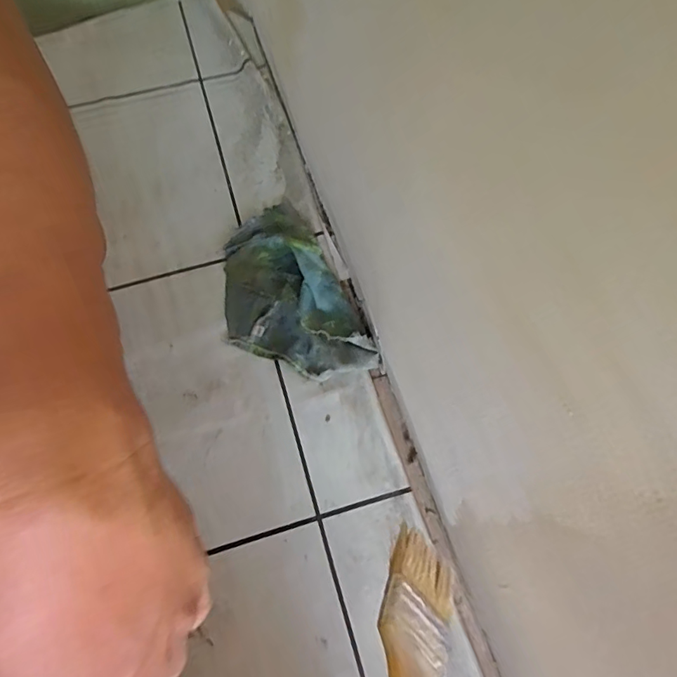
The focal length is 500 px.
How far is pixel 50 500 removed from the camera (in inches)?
4.77

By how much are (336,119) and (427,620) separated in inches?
22.18

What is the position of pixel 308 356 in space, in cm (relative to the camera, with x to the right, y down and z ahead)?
(-3.7, 1.9, 57.8)

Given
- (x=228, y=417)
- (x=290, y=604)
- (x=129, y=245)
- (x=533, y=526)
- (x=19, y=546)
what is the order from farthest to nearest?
1. (x=129, y=245)
2. (x=228, y=417)
3. (x=290, y=604)
4. (x=533, y=526)
5. (x=19, y=546)

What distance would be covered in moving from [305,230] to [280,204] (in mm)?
60

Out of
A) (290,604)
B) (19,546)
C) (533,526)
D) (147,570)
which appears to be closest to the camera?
(19,546)

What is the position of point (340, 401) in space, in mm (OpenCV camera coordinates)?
(0, 70, 575)

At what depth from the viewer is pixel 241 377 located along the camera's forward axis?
0.57 meters

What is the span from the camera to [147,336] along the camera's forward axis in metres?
0.58

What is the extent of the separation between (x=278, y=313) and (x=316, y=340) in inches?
2.21

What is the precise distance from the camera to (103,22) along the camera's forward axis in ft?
2.48

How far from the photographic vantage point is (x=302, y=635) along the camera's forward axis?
0.50 meters

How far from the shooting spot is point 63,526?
124 mm

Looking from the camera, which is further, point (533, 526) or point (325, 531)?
point (325, 531)

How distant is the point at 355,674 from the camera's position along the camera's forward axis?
48.5 centimetres

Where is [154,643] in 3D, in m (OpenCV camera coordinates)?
(-0.059, 0.097, 0.162)

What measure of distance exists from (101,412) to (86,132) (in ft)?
2.04

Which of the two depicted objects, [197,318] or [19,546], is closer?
[19,546]

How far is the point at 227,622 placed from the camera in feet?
1.62

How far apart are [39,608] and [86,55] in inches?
36.69

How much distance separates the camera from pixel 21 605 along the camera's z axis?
124 mm

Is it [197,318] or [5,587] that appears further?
[197,318]

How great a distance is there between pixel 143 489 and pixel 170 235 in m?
0.56
